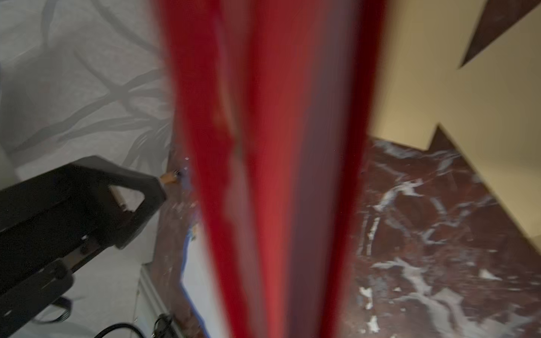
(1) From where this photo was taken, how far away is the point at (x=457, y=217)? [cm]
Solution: roughly 17.8cm
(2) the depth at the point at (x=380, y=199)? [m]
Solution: roughly 0.222m
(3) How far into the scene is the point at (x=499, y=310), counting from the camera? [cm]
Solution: roughly 15.5cm
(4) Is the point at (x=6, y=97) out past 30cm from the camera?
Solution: yep
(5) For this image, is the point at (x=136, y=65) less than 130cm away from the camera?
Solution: yep
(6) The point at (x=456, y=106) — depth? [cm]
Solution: roughly 18.7cm
